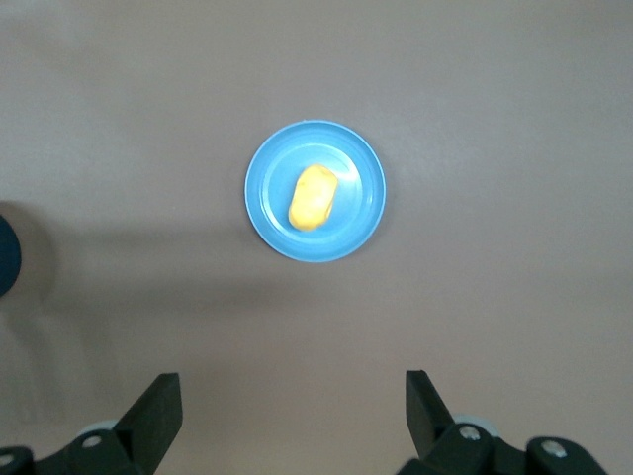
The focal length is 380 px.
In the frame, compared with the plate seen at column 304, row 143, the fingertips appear lower.
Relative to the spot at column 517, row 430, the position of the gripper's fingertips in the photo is higher.
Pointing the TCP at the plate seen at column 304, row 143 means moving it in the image up.
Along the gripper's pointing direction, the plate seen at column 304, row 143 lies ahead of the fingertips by 40.0 centimeters.
